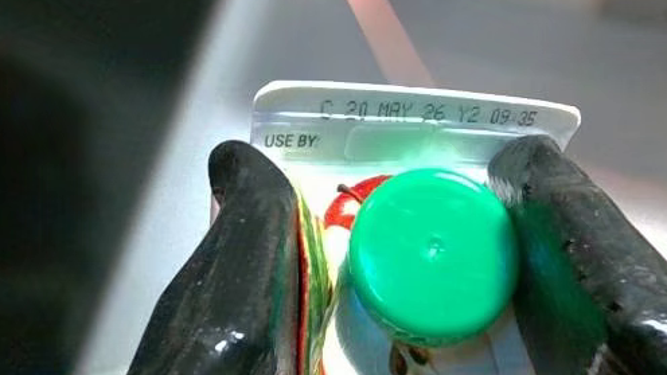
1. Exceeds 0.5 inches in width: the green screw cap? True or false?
true
